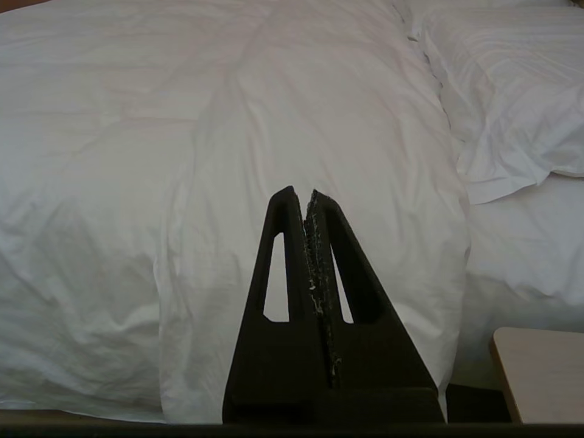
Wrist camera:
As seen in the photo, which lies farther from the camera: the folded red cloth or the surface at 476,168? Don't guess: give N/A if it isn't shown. N/A
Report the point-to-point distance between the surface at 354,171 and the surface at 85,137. 45.0 centimetres
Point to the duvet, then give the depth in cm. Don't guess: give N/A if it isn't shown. 190,152, 57.3 centimetres
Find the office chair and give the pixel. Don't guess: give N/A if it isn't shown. N/A
